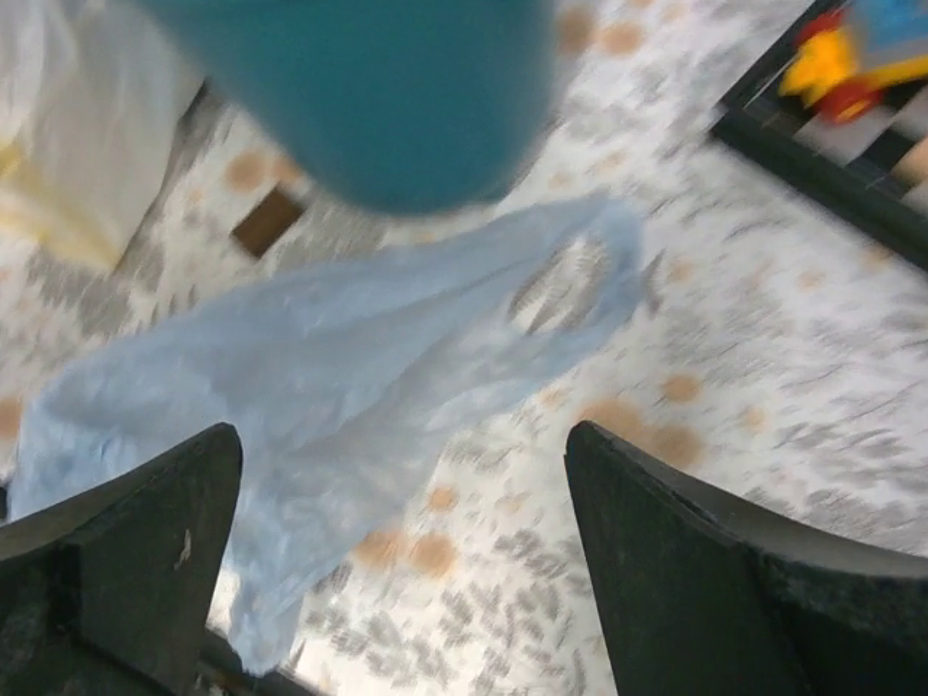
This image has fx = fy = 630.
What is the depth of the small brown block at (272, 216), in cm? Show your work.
Real size ≈ 5.5 cm
Endpoints: (243, 247), (290, 198)
Apparent size = √((290 - 243)² + (247 - 198)²) = 68 px
Depth = focal length · real size / apparent size = 630 · 5.5 / 68 = 51.0 cm
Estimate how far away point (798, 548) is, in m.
0.07
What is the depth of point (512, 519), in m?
0.41
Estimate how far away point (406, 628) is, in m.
0.42
